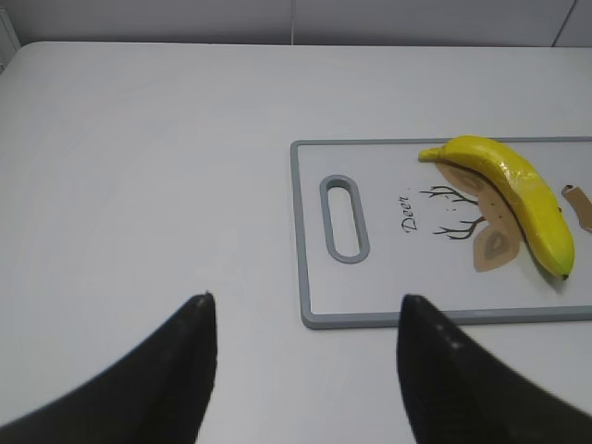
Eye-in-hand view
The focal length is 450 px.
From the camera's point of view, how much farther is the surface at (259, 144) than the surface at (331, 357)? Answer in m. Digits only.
0.163

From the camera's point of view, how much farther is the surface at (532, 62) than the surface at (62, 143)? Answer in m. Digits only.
0.132

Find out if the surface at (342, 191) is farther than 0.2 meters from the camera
yes

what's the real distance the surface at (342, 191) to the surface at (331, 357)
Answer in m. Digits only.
0.177

